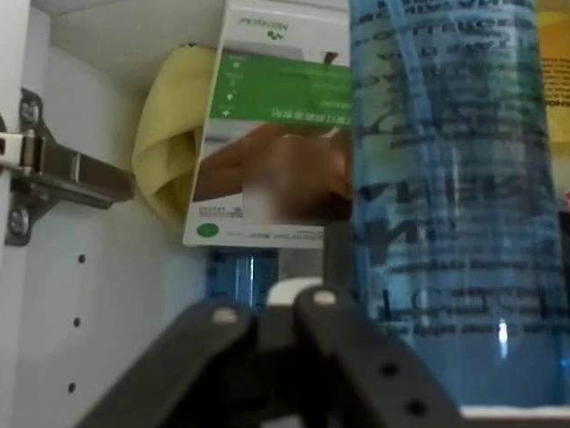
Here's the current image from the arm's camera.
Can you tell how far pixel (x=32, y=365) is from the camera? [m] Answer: 0.31 meters
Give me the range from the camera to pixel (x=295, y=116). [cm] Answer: 32 centimeters
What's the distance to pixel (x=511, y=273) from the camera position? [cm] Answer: 13 centimeters
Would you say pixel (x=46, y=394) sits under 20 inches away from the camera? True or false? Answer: True
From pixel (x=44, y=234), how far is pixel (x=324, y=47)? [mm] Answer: 158 millimeters
